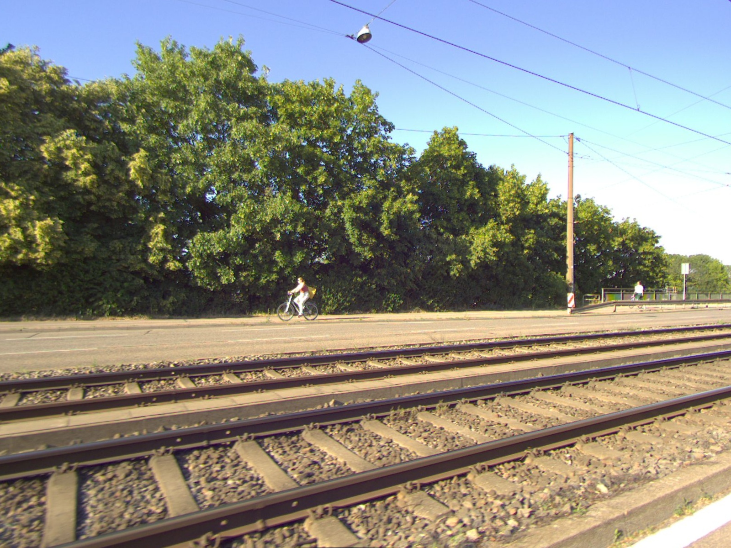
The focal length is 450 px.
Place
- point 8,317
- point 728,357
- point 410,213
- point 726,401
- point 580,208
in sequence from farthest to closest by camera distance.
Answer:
point 580,208 > point 410,213 > point 8,317 > point 728,357 > point 726,401

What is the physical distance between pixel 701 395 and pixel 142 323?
16.2 metres

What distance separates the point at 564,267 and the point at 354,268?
58.6ft

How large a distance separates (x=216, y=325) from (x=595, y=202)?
33239 mm

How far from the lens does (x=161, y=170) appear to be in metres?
20.0

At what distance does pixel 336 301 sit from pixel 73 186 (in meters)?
12.2

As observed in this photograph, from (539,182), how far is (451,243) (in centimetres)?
1297

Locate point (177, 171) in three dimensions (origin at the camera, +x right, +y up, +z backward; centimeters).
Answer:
(-865, 452, -2046)

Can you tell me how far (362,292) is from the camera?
23416 mm

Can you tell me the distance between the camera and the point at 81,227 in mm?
18451

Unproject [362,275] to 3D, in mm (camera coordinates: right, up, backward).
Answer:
(-157, -94, -23329)

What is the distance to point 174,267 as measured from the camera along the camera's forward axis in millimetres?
19073

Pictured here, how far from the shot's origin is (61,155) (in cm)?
1717

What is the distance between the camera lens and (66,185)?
1761 cm

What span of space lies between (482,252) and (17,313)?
22.0m

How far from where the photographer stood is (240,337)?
12245 millimetres

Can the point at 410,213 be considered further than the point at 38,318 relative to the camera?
Yes

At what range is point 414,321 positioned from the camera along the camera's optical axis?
18.8m

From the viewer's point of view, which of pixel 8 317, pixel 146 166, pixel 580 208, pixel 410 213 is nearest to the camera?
pixel 8 317

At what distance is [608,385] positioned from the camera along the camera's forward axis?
644 cm

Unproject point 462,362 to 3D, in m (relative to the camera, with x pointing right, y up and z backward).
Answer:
(1.62, -1.43, -7.61)

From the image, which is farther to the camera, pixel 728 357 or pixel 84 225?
pixel 84 225
